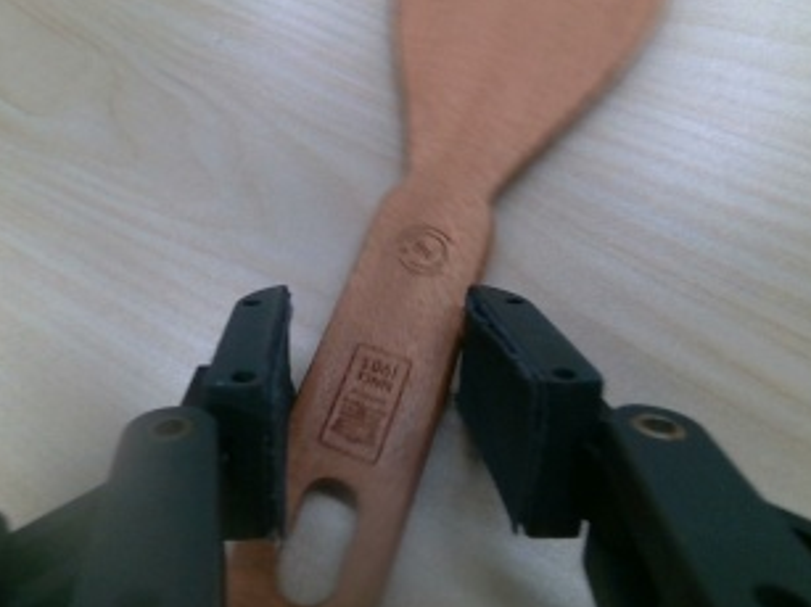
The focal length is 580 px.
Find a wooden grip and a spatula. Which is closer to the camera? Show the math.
Wooden grip: pixel (371, 397), depth ~ 8.8 cm
Spatula: pixel (516, 48), depth ~ 14.4 cm
Compare the depths: 8.8 < 14.4
Closer to the camera: wooden grip
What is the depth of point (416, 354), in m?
0.091
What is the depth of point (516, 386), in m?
0.072
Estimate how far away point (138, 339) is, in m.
0.118
